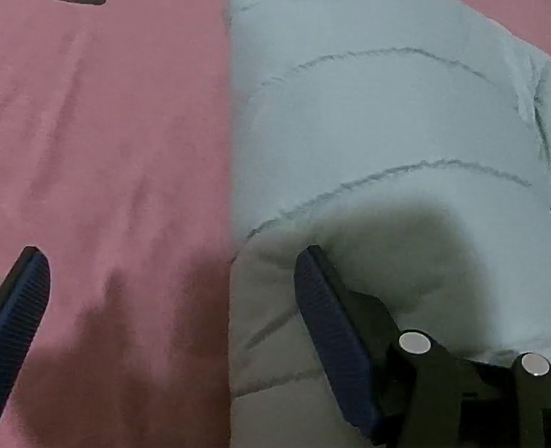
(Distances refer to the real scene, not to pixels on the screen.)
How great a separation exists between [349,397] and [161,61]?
0.744 ft

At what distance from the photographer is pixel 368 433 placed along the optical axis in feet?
0.24

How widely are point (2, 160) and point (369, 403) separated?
0.19 metres

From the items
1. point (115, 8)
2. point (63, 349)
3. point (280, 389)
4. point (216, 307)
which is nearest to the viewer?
point (280, 389)

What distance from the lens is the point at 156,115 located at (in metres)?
0.23

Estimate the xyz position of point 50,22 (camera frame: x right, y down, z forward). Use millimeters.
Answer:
(-141, -128, 236)

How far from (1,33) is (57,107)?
0.08 meters

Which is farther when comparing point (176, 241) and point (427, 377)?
point (176, 241)

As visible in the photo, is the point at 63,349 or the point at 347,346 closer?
the point at 347,346

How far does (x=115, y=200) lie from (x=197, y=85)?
3.72 inches

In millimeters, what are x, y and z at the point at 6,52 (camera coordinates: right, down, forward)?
(-156, -98, 211)

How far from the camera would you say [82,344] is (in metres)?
0.15

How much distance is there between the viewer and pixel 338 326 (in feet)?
0.31

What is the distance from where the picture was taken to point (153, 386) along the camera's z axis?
15.4 centimetres

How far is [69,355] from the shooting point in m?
0.15

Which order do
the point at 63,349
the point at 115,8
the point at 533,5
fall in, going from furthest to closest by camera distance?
the point at 533,5
the point at 115,8
the point at 63,349

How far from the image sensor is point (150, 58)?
9.71 inches

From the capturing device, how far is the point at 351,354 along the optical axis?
3.36 inches

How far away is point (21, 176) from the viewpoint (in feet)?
0.58

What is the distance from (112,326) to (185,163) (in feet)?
0.29

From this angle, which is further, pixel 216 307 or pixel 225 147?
pixel 225 147

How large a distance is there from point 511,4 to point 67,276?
0.68 metres

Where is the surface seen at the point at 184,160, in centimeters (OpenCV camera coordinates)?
(-4.5, -3.1, 21.5)
